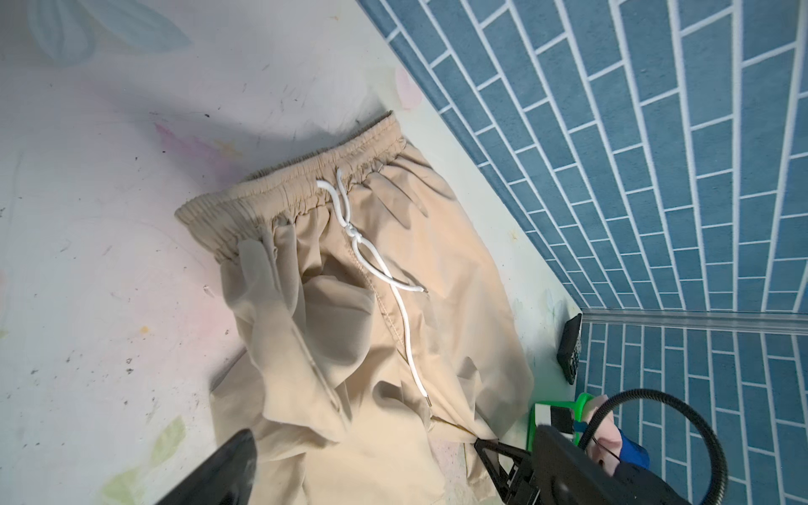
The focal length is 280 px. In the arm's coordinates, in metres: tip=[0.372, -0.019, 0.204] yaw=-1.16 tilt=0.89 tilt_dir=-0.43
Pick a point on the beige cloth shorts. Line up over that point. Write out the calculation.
Beige cloth shorts: pixel (394, 306)
Going straight down, the gripper lands at: (231, 354)
Error right in the image ≈ 0.167 m
Error up in the image ≈ 0.033 m
Image right, in the arm's axes = (cos(yaw), sin(yaw)) = (cos(-1.16), sin(-1.16)) = (0.399, -0.917)
Image up, in the arm's axes = (-sin(yaw), cos(yaw)) = (0.917, 0.399)
Move = error right × image right + error up × image up = 0.167 × (0.399, -0.917) + 0.033 × (0.917, 0.399) = (0.097, -0.140) m
Target = tip + move = (0.372, -0.019) + (0.097, -0.140) = (0.469, -0.159) m
Distance to move = √(0.097² + (-0.140)²) = 0.170 m
Lined up already (within 0.02 m)? 0.170 ≥ 0.02, so no
